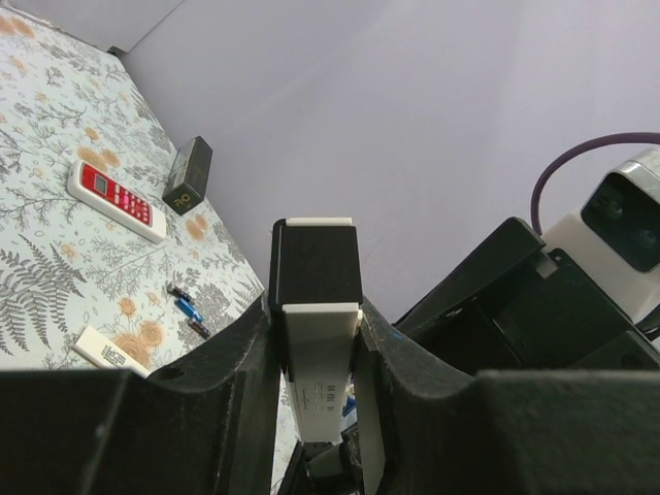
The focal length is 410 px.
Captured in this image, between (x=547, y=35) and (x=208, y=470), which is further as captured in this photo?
(x=547, y=35)

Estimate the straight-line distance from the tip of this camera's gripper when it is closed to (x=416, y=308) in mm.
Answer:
71

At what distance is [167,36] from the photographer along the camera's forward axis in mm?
767

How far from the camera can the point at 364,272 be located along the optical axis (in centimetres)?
77.7

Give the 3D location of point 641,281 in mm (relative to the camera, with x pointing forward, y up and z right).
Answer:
(191, -14, 153)

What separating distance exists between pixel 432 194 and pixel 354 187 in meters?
0.143

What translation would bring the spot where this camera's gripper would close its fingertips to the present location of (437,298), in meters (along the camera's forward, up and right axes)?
(0.052, -0.006, 0.059)

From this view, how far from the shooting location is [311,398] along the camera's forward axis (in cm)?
14.6

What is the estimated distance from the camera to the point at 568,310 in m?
0.193

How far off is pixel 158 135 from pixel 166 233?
0.790 feet

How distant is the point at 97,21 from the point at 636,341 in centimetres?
83.7

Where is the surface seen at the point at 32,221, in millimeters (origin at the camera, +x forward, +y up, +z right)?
(381, 29, -276)

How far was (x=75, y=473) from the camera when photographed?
3.0 cm

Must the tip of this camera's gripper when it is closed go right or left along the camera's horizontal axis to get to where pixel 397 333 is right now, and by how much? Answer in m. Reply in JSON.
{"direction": "right", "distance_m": 0.020}

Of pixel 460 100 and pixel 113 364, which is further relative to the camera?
pixel 460 100

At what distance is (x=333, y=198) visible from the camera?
763mm

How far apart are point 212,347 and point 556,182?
2.473 ft

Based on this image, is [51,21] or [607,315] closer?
[607,315]

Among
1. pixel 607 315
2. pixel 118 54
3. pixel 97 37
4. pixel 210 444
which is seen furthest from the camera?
pixel 118 54

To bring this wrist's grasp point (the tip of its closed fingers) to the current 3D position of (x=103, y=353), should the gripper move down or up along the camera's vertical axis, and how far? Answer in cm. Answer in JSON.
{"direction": "down", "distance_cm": 7.5}

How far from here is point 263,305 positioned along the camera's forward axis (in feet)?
0.401

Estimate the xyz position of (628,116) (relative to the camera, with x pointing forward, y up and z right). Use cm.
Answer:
(65.6, 22.2, 50.3)

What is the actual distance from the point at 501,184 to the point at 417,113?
0.635 ft

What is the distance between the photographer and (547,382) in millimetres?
33

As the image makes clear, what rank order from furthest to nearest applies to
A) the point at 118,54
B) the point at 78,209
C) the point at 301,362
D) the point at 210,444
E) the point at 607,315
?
the point at 118,54 → the point at 78,209 → the point at 607,315 → the point at 301,362 → the point at 210,444

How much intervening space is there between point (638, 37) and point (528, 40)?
162 mm

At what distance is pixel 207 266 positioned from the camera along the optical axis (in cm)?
62.2
